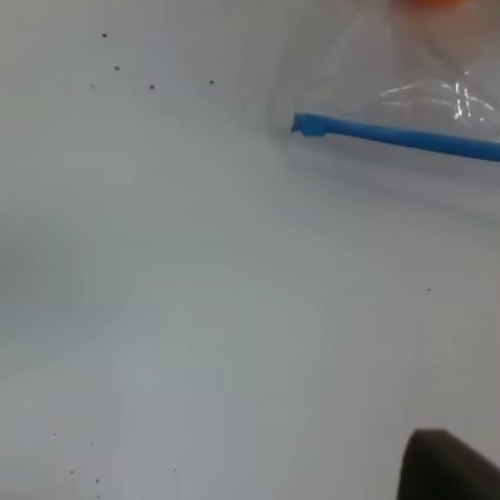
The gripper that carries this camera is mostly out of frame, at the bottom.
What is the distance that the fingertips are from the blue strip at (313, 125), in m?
about 0.376 metres
